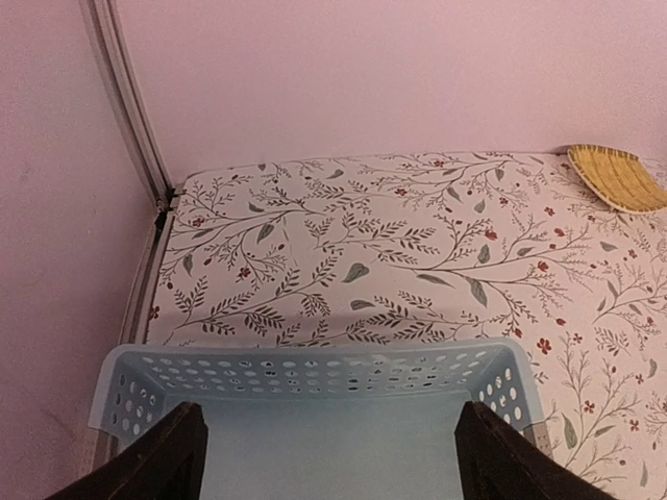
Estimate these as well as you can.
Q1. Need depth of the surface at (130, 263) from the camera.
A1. ~40.6 cm

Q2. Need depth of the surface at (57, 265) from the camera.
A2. ~26.2 cm

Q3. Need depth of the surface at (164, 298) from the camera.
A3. ~34.5 cm

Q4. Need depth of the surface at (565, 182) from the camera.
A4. ~46.6 cm

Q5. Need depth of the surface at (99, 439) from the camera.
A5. ~17.2 cm

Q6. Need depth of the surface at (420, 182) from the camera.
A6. ~46.0 cm

